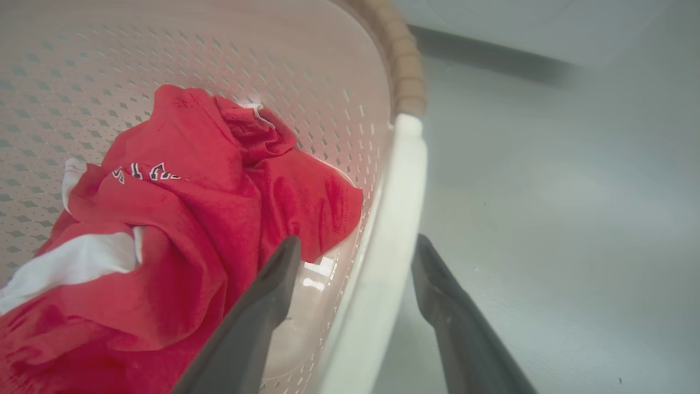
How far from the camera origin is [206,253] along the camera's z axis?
14.7 centimetres

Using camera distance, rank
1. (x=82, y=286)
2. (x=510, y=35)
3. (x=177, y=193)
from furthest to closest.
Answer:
(x=510, y=35) > (x=177, y=193) > (x=82, y=286)

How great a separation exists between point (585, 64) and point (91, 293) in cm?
36.4

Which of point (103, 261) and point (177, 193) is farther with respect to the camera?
point (177, 193)

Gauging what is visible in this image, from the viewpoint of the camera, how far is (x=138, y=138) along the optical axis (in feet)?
0.530

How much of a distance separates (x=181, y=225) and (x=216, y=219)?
0.064 feet

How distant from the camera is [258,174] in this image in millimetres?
182

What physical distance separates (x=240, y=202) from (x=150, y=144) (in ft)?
0.216

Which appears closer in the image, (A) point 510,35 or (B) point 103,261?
(B) point 103,261

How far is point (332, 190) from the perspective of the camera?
19.7cm

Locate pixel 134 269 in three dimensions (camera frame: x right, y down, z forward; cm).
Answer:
(-9.1, 2.2, 11.2)

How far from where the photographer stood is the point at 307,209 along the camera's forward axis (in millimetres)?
186

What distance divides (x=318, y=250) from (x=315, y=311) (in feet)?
0.140

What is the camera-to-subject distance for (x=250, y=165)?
0.185 meters

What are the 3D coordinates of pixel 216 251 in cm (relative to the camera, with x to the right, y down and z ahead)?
(-8.0, 2.0, 16.2)

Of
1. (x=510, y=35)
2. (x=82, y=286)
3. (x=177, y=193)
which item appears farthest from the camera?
(x=510, y=35)

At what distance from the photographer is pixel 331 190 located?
197 millimetres

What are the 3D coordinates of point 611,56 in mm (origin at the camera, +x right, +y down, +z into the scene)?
(214, -133, 210)

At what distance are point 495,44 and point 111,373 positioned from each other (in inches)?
14.10

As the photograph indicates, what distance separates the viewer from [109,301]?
10.7 cm

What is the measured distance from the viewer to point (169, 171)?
16.0 centimetres
